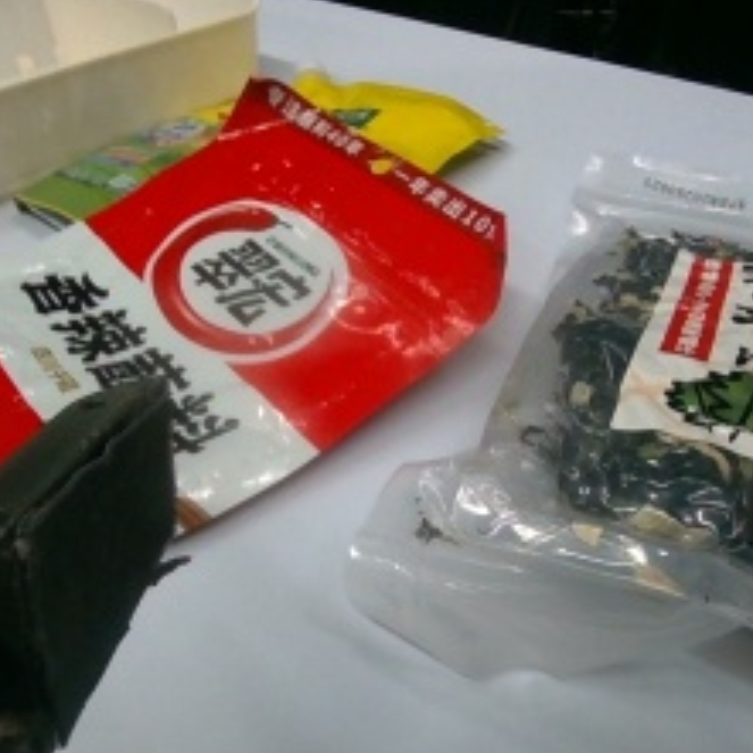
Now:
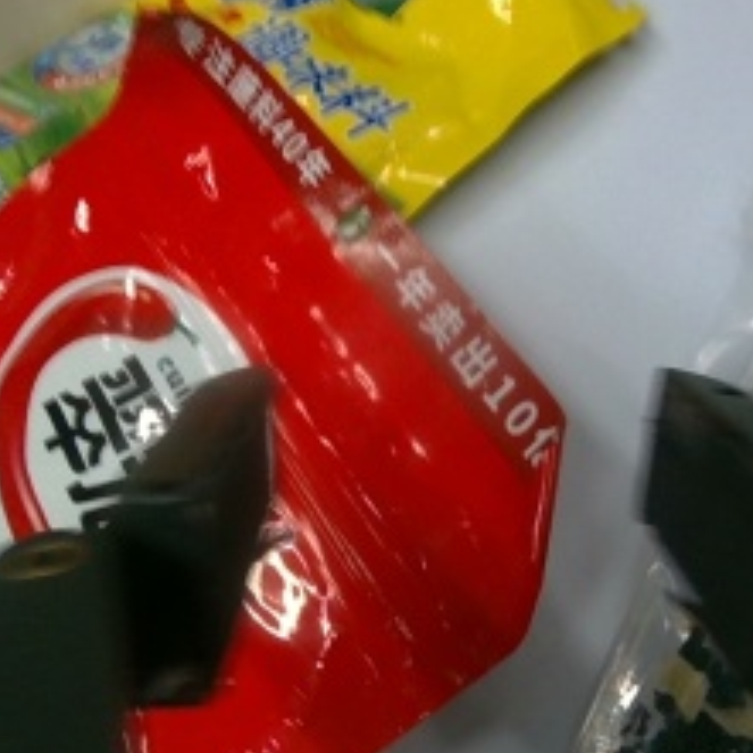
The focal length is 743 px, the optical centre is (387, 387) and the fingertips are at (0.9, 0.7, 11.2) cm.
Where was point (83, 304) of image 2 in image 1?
[213, 220]
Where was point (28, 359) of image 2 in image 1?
[175, 249]
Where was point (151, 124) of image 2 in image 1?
[248, 138]
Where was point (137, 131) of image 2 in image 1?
[240, 142]
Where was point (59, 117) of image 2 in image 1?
[166, 154]
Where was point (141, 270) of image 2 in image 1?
[251, 200]
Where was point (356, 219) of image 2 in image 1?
[380, 164]
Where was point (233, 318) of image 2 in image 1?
[311, 214]
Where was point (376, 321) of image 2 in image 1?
[398, 203]
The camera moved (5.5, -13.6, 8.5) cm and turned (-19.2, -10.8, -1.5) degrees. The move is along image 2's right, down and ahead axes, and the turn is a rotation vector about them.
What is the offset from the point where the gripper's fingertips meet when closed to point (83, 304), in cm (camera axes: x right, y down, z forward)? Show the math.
Same point in image 1: (213, 220)
Lens distortion: small
Without the rotation = (213, 220) rotated by (19.2, 10.8, 1.5) degrees = (351, -70)
Disparity in y = -70 - 304 = -374 px
Pixels from centre = -70 - 387 = -457 px
Depth = (focal length × move down - pixels from centre × move ahead) / disparity = (743 × (-13.6) - (-457) × 8.5) / (-374) = (-10104.8 - (-3884.5)) / (-374) = -6220.3 / (-374) = 16.6 cm
Right of the camera = (x - centre x) × depth / focal length = (83 - 387) × 16.6 / 743 = -6.8 cm
Down from the camera = (y - centre y) × depth / focal length = (304 - 387) × 16.6 / 743 = -1.9 cm
Offset = (right, down, depth) - fingertips = (-6.8, -1.9, 16.6) - (0.9, 0.7, 11.2) = (-7.7, -2.6, 5.4) cm
Between the fingers? no
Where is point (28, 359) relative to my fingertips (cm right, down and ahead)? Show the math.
Same point in image 1: (175, 249)
Lens distortion: small
Without the rotation = (175, 249) rotated by (19.2, 10.8, 1.5) degrees = (312, -31)
Disparity in y = -31 - 359 = -390 px
Pixels from centre = -31 - 387 = -418 px
Depth = (focal length × move down - pixels from centre × move ahead) / disparity = (743 × (-13.6) - (-418) × 8.5) / (-390) = (-10104.8 - (-3553)) / (-390) = -6551.8 / (-390) = 16.8 cm
Right of the camera = (x - centre x) × depth / focal length = (28 - 387) × 16.8 / 743 = -8.1 cm
Down from the camera = (y - centre y) × depth / focal length = (359 - 387) × 16.8 / 743 = -0.6 cm
Offset = (right, down, depth) - fingertips = (-8.1, -0.6, 16.8) - (0.9, 0.7, 11.2) = (-9.0, -1.3, 5.6) cm
Between the fingers? no
